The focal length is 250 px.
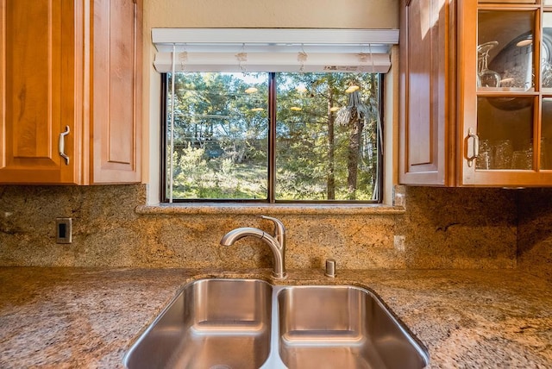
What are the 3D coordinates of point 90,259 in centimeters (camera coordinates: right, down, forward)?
(-83, 33, 113)

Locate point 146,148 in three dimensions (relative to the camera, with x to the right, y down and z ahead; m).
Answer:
(-0.60, -0.17, 1.18)

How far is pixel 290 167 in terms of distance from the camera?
1328 millimetres

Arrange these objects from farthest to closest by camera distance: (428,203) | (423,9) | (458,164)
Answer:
1. (428,203)
2. (423,9)
3. (458,164)

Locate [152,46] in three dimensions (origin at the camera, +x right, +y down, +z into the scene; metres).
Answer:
(-0.58, -0.65, 1.19)

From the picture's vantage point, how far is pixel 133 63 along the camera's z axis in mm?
1059

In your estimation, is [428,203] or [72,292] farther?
[428,203]

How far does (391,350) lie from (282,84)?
1.21m

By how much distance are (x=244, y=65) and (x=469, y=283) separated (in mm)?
1316

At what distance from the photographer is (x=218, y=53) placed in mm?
1211

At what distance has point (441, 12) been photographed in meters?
0.84

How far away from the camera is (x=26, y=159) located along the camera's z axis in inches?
30.8

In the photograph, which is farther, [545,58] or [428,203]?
[428,203]

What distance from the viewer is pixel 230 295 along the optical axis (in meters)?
1.05

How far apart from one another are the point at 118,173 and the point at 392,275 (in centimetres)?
115

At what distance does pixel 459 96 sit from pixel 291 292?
0.89 m

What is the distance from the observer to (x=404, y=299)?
0.84 metres

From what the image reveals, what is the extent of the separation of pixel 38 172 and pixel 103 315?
475mm

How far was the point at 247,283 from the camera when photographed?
1.06 metres

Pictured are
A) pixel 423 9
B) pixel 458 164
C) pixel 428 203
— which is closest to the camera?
pixel 458 164

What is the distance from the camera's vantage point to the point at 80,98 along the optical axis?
79 centimetres

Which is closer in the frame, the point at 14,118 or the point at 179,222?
the point at 14,118

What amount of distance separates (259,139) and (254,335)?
89 cm
